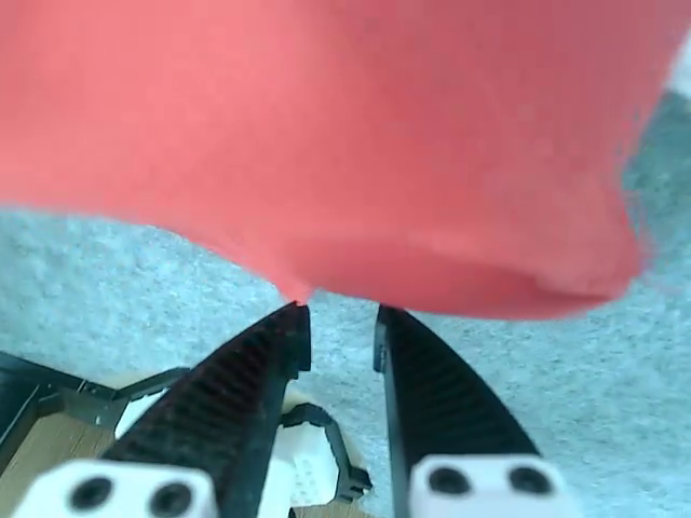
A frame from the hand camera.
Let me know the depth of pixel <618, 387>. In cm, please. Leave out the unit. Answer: 16.6
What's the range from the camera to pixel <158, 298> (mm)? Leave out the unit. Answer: 175
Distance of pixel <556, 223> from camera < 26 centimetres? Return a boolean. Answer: True
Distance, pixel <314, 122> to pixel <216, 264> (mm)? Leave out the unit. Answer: 65
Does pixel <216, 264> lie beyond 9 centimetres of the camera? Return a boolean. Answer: True
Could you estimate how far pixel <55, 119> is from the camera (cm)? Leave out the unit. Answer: 12.2
